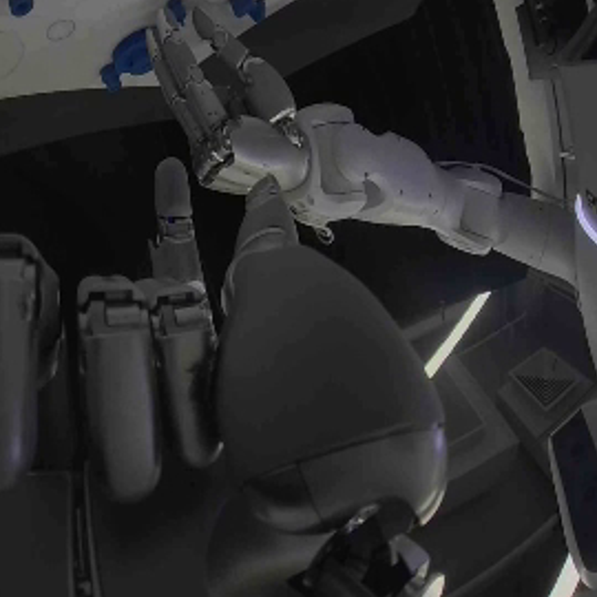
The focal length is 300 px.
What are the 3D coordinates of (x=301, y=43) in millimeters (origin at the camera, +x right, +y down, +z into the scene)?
(22, -389, 485)

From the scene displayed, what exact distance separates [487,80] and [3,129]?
1.677 m

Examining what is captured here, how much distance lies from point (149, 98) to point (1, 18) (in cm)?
33.2

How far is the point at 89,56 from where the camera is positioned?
18.2 cm

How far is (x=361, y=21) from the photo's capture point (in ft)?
1.628

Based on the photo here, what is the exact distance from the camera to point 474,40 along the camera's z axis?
1.066 m

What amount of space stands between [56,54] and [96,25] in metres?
0.041

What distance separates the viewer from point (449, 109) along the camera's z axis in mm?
1214

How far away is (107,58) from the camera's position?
20.4 centimetres

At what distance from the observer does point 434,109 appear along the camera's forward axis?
1.205 m

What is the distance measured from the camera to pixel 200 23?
8.50 inches

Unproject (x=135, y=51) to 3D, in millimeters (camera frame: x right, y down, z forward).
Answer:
(-146, -185, 207)

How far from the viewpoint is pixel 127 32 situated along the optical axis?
7.27 inches

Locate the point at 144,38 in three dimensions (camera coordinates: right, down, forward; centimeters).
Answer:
(-13.4, -19.0, 20.0)

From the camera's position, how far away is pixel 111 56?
206mm

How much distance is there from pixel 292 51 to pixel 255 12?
1.021 ft

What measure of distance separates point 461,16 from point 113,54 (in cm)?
152.5

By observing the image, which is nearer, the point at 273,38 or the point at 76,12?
the point at 76,12

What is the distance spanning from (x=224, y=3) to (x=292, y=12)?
147 mm

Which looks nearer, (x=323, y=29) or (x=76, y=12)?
(x=76, y=12)
